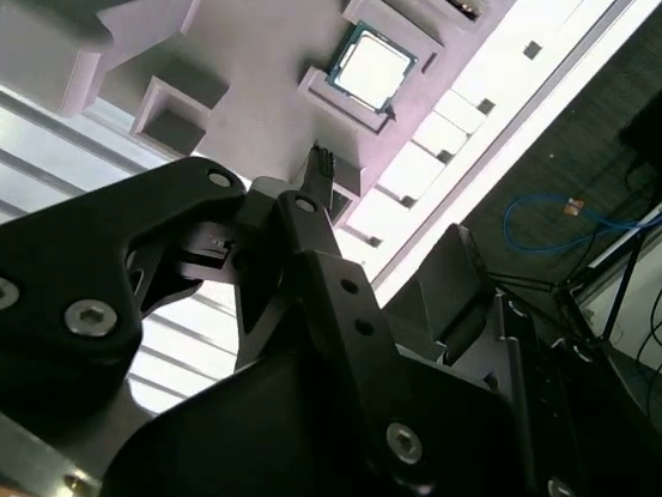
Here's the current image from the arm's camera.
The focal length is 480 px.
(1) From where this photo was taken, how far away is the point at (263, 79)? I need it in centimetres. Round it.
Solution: About 28 centimetres.
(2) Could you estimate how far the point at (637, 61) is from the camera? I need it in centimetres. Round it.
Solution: About 105 centimetres.
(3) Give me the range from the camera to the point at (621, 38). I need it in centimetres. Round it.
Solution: About 26 centimetres.
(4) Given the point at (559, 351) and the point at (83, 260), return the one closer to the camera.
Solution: The point at (83, 260).
